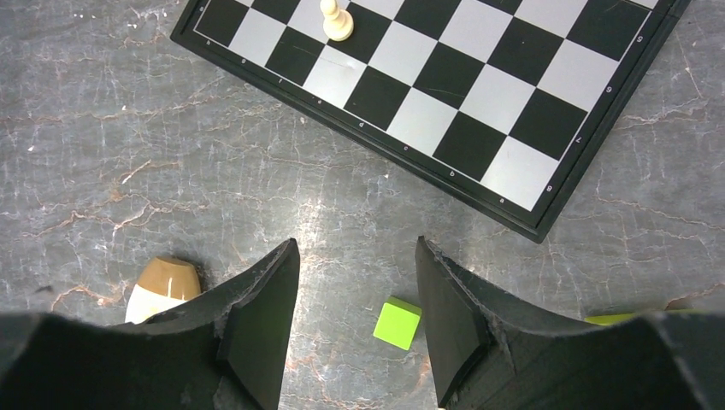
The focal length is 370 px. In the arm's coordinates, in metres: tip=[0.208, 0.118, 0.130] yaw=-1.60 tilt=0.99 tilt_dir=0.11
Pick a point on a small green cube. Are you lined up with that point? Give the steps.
Small green cube: pixel (398, 319)
Spot straight below the gripper: (393, 244)
Offset right in the image: about 0.005 m
Offset up in the image: about -0.049 m
Image right, in the arm's axes = (cos(yaw), sin(yaw)) = (cos(-1.60), sin(-1.60)) = (-0.029, -1.000)
Image up, in the arm's axes = (-sin(yaw), cos(yaw)) = (1.000, -0.029)
Move = offset right * image right + offset up * image up = 0.005 * (-0.029, -1.000) + (-0.049) * (1.000, -0.029) = (-0.049, -0.004) m
New position = tip + move = (0.208, 0.118) + (-0.049, -0.004) = (0.159, 0.114) m
Length of the move = sqrt((-0.049)^2 + (-0.004)^2) = 0.049 m
Lined up (within 0.02 m)? 0.049 >= 0.02, so no
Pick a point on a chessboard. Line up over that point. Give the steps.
Chessboard: pixel (479, 87)
Spot straight below the gripper: (393, 244)
Offset right in the image: about 0.060 m
Offset up in the image: about 0.103 m
Image right, in the arm's axes = (cos(yaw), sin(yaw)) = (cos(-1.60), sin(-1.60)) = (-0.029, -1.000)
Image up, in the arm's axes = (-sin(yaw), cos(yaw)) = (1.000, -0.029)
Move = offset right * image right + offset up * image up = 0.060 * (-0.029, -1.000) + 0.103 * (1.000, -0.029) = (0.101, -0.063) m
New position = tip + move = (0.208, 0.118) + (0.101, -0.063) = (0.309, 0.055) m
Length of the move = sqrt(0.101^2 + (-0.063)^2) = 0.119 m
Already lined up (within 0.02 m)? 0.119 >= 0.02, so no
